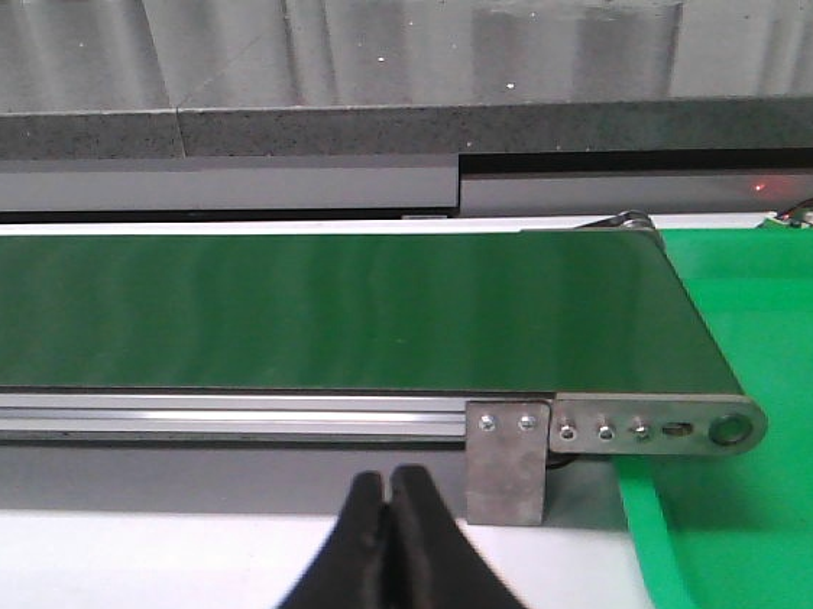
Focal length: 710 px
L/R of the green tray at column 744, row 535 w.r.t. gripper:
right
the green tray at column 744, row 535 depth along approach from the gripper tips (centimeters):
15.5
